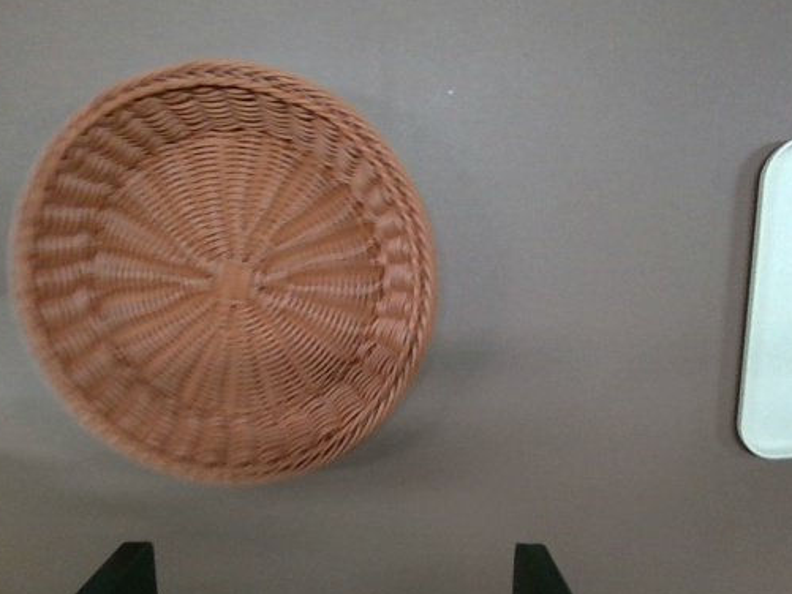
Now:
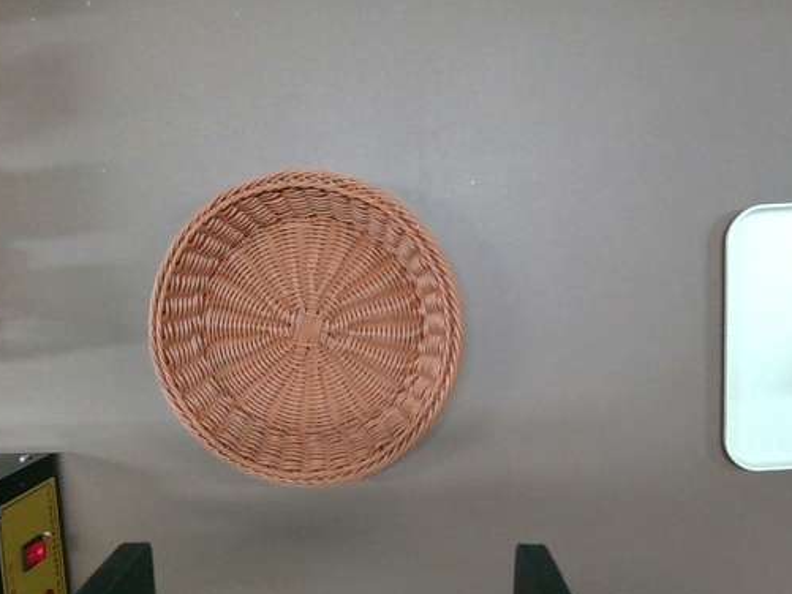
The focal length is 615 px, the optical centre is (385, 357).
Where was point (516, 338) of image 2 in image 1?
[499, 297]
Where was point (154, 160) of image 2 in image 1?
[12, 41]
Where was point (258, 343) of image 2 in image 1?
[168, 299]
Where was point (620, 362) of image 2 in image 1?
[623, 328]
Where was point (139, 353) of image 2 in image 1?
[5, 309]
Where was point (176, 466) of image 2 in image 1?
[64, 455]
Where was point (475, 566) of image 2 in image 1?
[440, 569]
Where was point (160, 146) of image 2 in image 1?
[20, 20]
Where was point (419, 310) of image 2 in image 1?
[379, 259]
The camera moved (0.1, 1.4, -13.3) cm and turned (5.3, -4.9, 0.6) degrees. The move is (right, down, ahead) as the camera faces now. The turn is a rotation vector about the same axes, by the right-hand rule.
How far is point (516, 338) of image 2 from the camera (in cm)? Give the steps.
Same point in image 1: (499, 297)
Lens distortion: small
With the camera's turn undone = (499, 297) rotated by (-5.3, 4.9, -0.6) degrees = (553, 352)
Parallax in x = 553 - 516 = 37 px
Pixels from centre = 553 - 385 = 168 px
Depth = (focal length * move right - pixels from centre * move ahead) / parallax = (615 * 0.1 - 168 * (-13.3)) / 37 = (61.5 - (-2234.4)) / 37 = 2295.9 / 37 = 62.1 cm
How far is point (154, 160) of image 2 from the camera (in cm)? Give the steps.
Same point in image 1: (12, 41)
Lens distortion: small
With the camera's turn undone = (12, 41) rotated by (-5.3, 4.9, -0.6) degrees = (91, 125)
Parallax in x = 91 - 154 = -63 px
Pixels from centre = 91 - 385 = -294 px
Depth = (focal length * move right - pixels from centre * move ahead) / parallax = (615 * 0.1 - (-294) * (-13.3)) / (-63) = (61.5 - 3910.2) / (-63) = -3848.7 / (-63) = 61.1 cm
